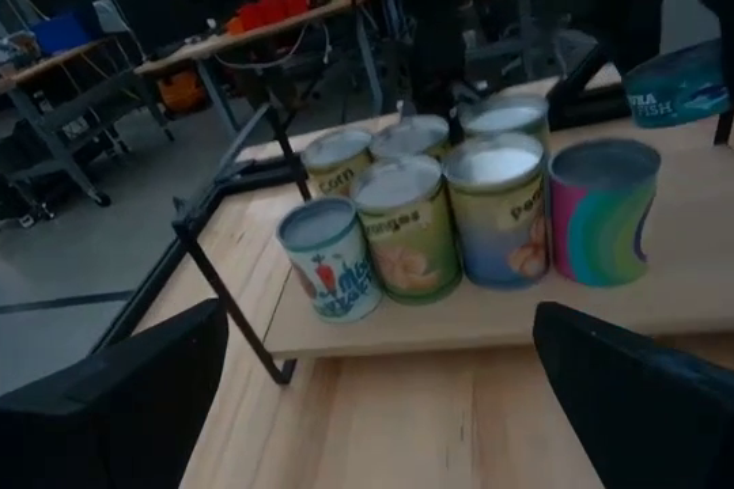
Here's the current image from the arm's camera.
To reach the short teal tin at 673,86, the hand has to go right.
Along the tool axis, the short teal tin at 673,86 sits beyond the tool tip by 19.5 centimetres.
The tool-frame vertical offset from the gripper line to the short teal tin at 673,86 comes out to 5.8 centimetres up.
